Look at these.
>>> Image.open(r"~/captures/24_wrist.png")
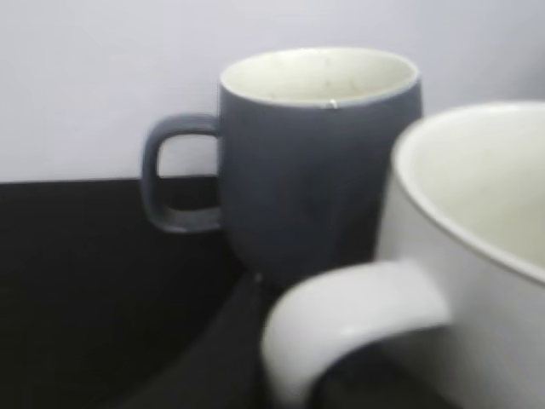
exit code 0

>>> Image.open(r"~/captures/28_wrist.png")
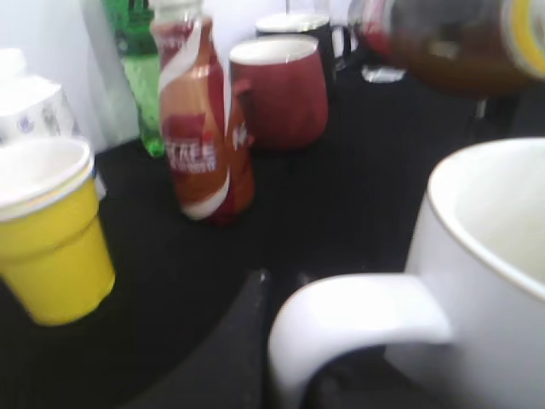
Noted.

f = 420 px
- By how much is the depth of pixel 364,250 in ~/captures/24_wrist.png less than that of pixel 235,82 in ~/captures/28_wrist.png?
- 19.0 centimeters.
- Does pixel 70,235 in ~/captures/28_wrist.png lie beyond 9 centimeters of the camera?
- Yes.
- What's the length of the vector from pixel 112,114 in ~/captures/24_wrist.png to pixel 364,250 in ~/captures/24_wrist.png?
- Approx. 17.9 centimeters.
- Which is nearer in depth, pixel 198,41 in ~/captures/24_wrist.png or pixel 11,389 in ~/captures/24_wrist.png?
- Pixel 11,389 in ~/captures/24_wrist.png.
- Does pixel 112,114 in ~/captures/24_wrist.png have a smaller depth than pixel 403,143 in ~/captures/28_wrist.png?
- Yes.
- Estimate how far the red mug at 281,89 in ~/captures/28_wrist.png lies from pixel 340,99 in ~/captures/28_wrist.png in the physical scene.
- Approx. 14.0 centimeters.
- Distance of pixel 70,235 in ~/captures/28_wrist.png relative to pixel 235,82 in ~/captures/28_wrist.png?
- Approx. 19.2 centimeters.
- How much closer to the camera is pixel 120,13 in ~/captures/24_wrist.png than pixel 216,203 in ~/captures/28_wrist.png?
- 4.7 centimeters.
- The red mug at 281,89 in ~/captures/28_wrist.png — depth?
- Approx. 34.0 centimeters.
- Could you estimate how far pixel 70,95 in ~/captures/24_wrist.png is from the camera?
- Approx. 25.1 centimeters.
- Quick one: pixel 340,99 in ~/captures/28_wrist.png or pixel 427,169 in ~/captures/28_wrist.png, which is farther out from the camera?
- Pixel 340,99 in ~/captures/28_wrist.png.
